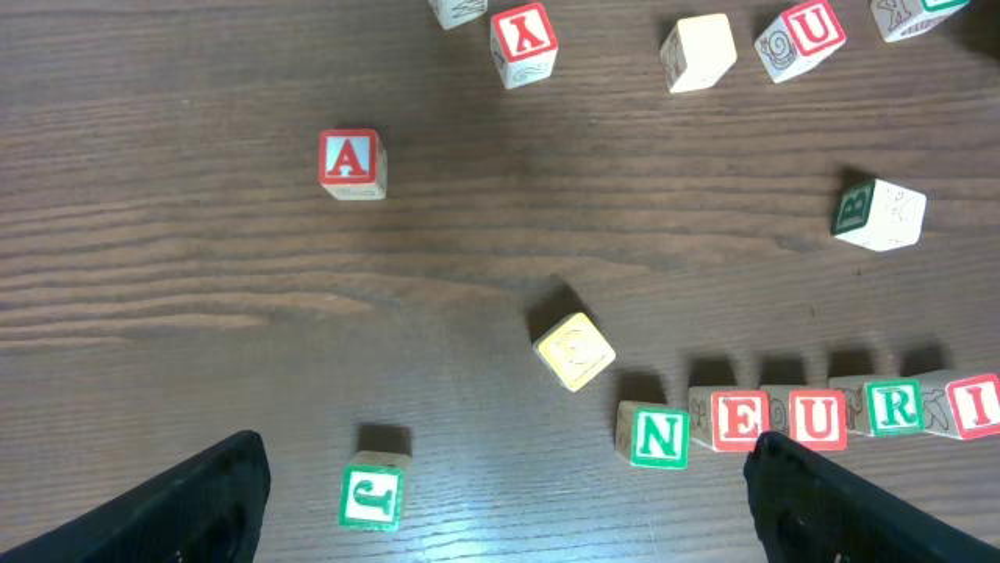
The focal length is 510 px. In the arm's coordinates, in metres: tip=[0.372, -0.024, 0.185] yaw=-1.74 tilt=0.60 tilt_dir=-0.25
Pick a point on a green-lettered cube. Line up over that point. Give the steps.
Green-lettered cube: at (372, 493)
Going straight down, the gripper lands at: (480, 391)
Gap right in the image ≈ -0.053 m
Gap up in the image ≈ -0.048 m
Image right, in the arm's axes = (cos(yaw), sin(yaw)) = (cos(-1.74), sin(-1.74)) = (-0.168, -0.986)
Image up, in the arm's axes = (-sin(yaw), cos(yaw)) = (0.986, -0.168)
Move = gap right * image right + gap up * image up = -0.053 * (-0.168, -0.986) + (-0.048) * (0.986, -0.168) = (-0.038, 0.060) m
Target = tip + move = (0.372, -0.024) + (-0.038, 0.060) = (0.334, 0.036) m
Distance to move = sqrt((-0.038)^2 + 0.060^2) = 0.071 m
Already lined up (within 0.02 m)? 0.071 >= 0.02, so no
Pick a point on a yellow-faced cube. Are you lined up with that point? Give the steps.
Yellow-faced cube: at (574, 351)
Going straight down, the gripper lands at: (480, 391)
Gap right in the image ≈ 0.047 m
Gap up in the image ≈ 0.023 m
Image right, in the arm's axes = (cos(yaw), sin(yaw)) = (cos(-1.74), sin(-1.74)) = (-0.168, -0.986)
Image up, in the arm's axes = (-sin(yaw), cos(yaw)) = (0.986, -0.168)
Move = gap right * image right + gap up * image up = 0.047 * (-0.168, -0.986) + 0.023 * (0.986, -0.168) = (0.015, -0.050) m
Target = tip + move = (0.372, -0.024) + (0.015, -0.050) = (0.387, -0.074) m
Distance to move = sqrt(0.015^2 + (-0.050)^2) = 0.052 m
Lined up (within 0.02 m)? 0.052 >= 0.02, so no
